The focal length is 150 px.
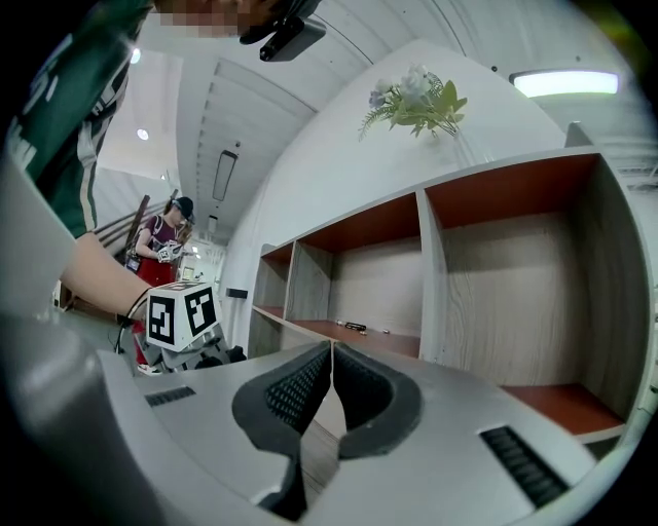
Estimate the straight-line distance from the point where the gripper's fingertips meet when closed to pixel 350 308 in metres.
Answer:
0.30

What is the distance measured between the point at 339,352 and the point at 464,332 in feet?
0.79

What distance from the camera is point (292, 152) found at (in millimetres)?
1380

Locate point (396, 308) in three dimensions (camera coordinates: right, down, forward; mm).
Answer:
(134, 92, 301)

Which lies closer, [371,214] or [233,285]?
[371,214]

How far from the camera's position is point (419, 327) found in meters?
0.25

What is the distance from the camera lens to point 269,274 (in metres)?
0.67

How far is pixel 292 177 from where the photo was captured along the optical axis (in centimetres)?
109.1

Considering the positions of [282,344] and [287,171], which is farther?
[287,171]

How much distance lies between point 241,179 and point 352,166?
102.48 inches

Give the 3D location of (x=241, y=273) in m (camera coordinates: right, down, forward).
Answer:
(-1.037, 0.111, 1.649)

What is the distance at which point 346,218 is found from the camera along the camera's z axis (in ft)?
0.93

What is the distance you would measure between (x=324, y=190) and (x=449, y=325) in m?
0.66

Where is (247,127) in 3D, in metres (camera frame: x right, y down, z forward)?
(-1.038, -1.692, 1.422)

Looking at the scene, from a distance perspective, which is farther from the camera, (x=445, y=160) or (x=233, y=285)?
(x=233, y=285)

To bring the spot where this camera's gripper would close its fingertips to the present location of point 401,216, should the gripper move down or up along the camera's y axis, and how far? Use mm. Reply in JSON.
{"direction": "up", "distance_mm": 136}

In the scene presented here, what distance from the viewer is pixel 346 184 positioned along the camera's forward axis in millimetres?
541

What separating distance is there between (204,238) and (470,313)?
5636mm

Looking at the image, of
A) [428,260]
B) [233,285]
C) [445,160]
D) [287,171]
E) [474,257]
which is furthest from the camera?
[233,285]

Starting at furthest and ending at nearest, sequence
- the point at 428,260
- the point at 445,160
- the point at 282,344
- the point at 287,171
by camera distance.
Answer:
the point at 287,171
the point at 282,344
the point at 445,160
the point at 428,260

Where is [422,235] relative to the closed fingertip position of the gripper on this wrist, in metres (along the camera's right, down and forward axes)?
(0.114, -0.086, 0.060)

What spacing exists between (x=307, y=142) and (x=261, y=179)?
158.5 cm

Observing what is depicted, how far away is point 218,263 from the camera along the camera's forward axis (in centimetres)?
402.1

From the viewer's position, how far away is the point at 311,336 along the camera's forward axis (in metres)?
0.28

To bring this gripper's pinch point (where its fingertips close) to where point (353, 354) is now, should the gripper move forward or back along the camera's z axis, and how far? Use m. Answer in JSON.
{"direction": "back", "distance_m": 0.020}

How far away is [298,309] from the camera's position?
1.284ft

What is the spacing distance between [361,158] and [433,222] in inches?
18.75
